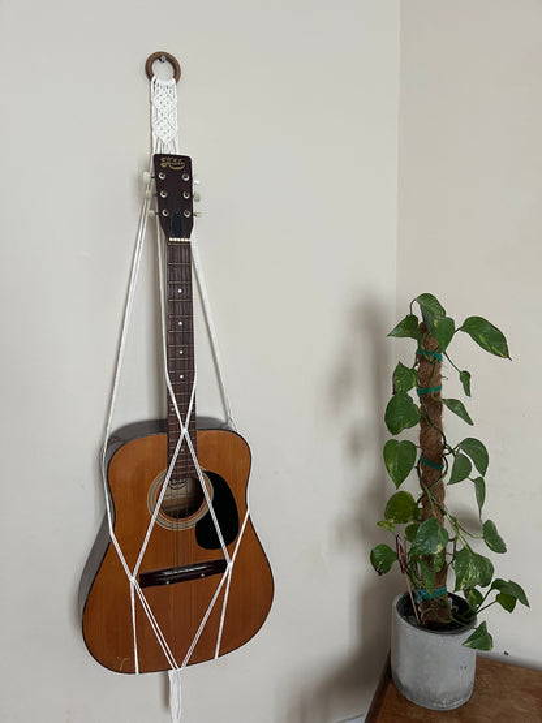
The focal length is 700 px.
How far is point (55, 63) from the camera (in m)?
1.30
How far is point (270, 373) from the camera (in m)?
1.53
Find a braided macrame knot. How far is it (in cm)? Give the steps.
Location: (164, 115)
Edges: (163, 80), (166, 151)
Span in the image = √((166 − 163)² + (151 − 80)²) = 71 px
True span ≈ 14.1 cm
Depth = focal length × true span / span in the image = 700 × 14.1 / 71 = 139.0 cm
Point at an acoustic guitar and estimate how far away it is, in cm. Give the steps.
Location: (185, 506)
Edges: (170, 666), (181, 158)
Span in the image = √((181 − 170)² + (666 − 158)²) = 508 px
True span ≈ 98.8 cm
Depth = focal length × true span / span in the image = 700 × 98.8 / 508 = 136.1 cm
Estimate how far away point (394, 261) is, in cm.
164.4
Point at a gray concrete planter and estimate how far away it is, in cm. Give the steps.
Location: (430, 661)
Edges: (394, 601), (460, 705)
Span in the image = √((460 − 394)² + (705 − 601)²) = 123 px
True span ≈ 24.9 cm
Depth = focal length × true span / span in the image = 700 × 24.9 / 123 = 141.7 cm
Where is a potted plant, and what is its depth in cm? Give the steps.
Location: (433, 524)
Edges: (429, 293), (444, 708)
Span in the image = √((444 − 429)² + (708 − 293)²) = 415 px
True span ≈ 84.0 cm
Depth = focal length × true span / span in the image = 700 × 84.0 / 415 = 141.7 cm
